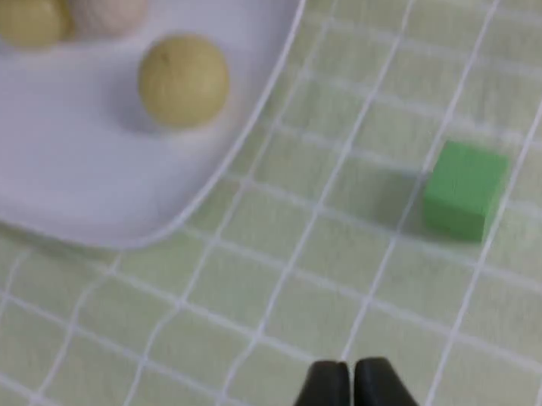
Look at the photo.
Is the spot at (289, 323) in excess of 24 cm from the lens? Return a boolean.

true

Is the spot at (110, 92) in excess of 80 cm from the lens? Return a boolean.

false

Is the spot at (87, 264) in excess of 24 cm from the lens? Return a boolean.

true

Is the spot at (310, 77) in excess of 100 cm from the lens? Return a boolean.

false

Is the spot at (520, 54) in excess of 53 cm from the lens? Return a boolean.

false

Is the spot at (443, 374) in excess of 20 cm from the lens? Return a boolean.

true

